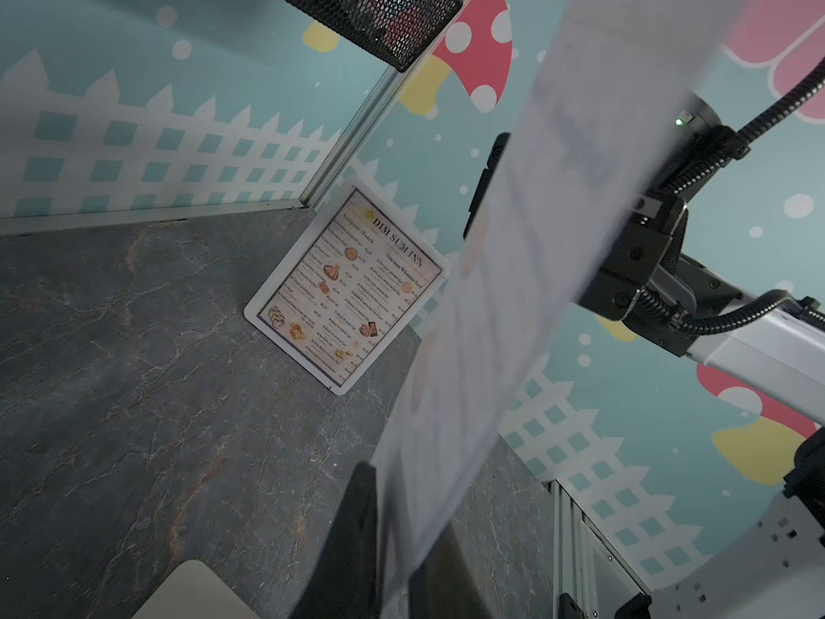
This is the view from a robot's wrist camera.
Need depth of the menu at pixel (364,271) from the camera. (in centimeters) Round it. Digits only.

47

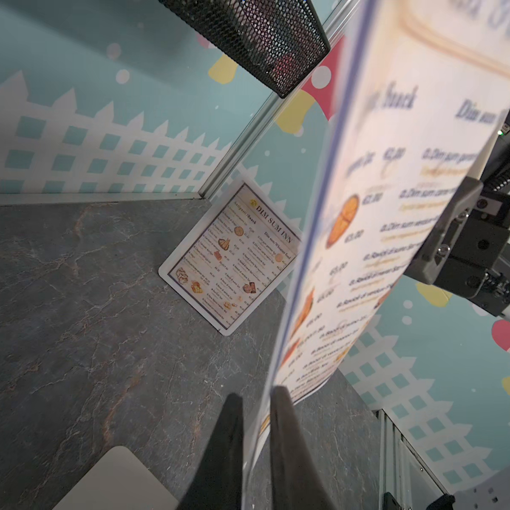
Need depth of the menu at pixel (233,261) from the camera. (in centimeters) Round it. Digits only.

48

